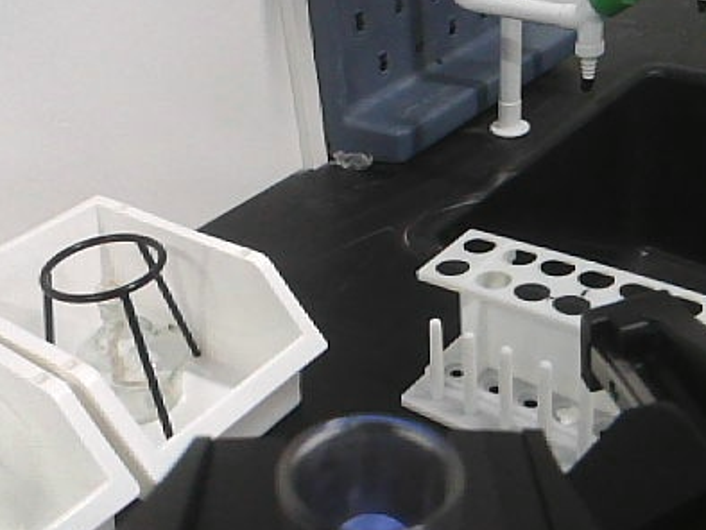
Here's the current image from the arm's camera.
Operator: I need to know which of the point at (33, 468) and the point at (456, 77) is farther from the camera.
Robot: point at (456, 77)
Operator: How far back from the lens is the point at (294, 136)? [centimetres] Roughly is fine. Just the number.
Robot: 96
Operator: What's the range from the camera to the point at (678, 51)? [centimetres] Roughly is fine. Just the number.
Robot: 115
